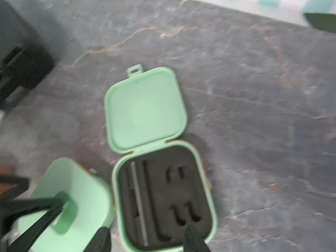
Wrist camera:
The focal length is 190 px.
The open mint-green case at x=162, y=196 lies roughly 13.3 centimeters from the fingertips.
